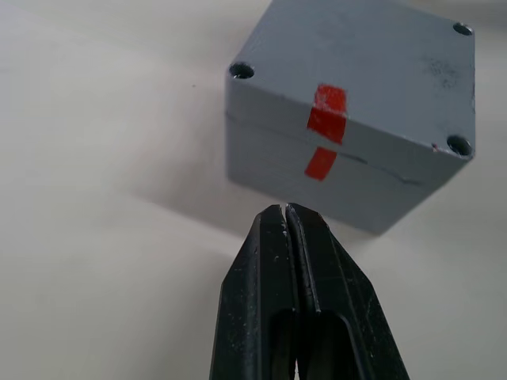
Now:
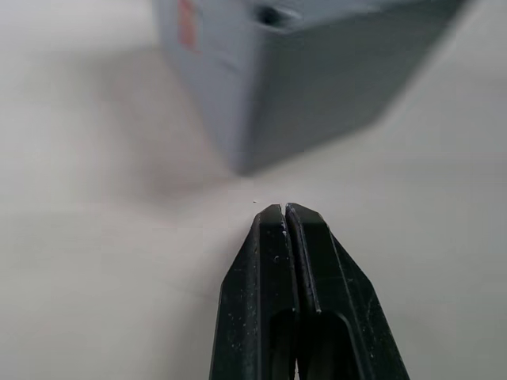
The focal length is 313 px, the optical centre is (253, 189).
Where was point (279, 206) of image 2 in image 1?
on the gripper
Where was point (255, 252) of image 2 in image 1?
on the gripper
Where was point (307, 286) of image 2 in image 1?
on the gripper
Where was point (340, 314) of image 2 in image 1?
on the gripper
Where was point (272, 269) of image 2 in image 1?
on the gripper
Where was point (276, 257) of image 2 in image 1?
on the gripper
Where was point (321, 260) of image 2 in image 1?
on the gripper
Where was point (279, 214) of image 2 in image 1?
on the gripper
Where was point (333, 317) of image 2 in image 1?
on the gripper
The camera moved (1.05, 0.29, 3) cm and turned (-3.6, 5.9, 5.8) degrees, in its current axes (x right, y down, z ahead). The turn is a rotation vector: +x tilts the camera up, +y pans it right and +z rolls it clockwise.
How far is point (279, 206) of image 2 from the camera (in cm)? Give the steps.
In image 1: it moves with the camera, so can't triangulate
Estimated depth ≈ 8.8 cm
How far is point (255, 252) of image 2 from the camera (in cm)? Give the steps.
In image 1: it moves with the camera, so can't triangulate
Estimated depth ≈ 6.9 cm
